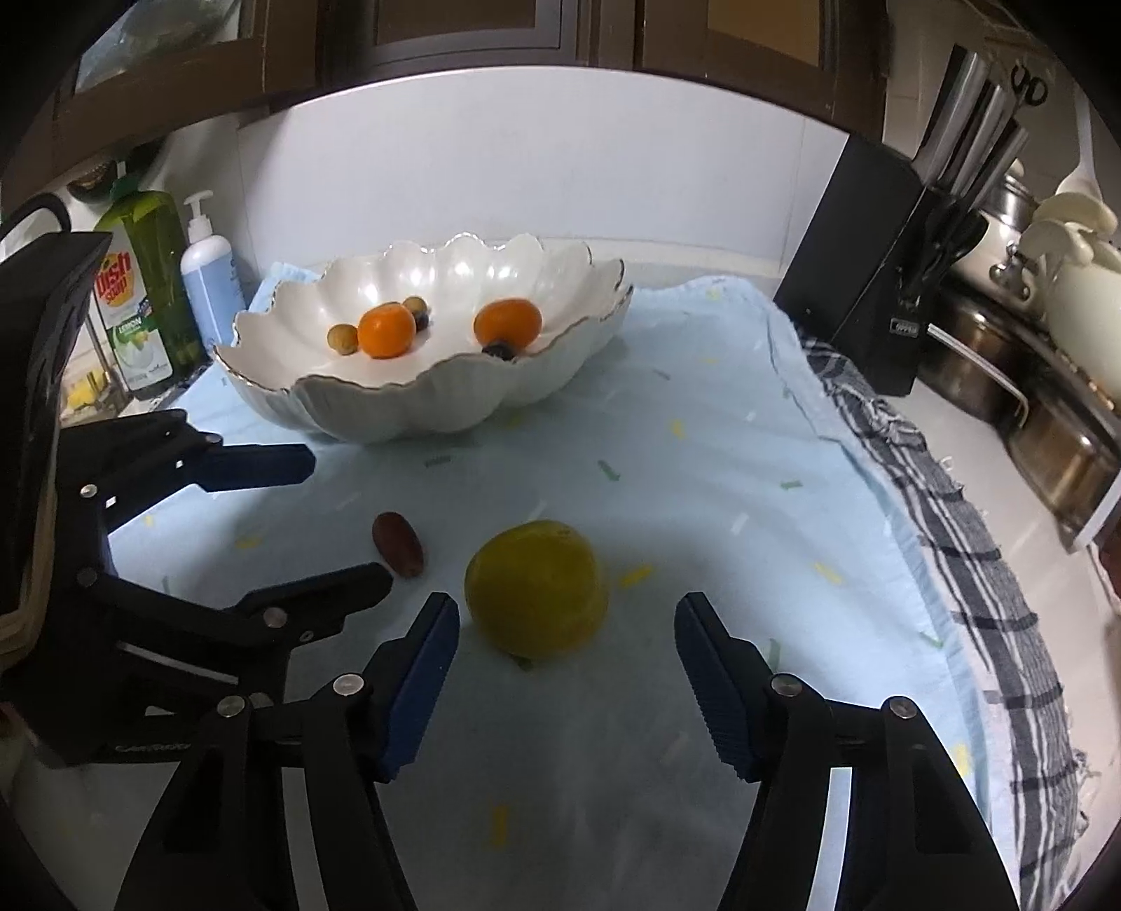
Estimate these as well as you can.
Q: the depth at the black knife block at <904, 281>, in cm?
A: 24.7 centimetres.
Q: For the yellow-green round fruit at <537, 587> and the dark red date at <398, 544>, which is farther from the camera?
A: The dark red date.
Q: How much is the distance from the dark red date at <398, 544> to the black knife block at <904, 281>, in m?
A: 0.408 metres.
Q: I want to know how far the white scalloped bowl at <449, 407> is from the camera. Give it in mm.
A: 190 millimetres.
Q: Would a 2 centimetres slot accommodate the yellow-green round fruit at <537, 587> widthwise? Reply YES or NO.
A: NO.
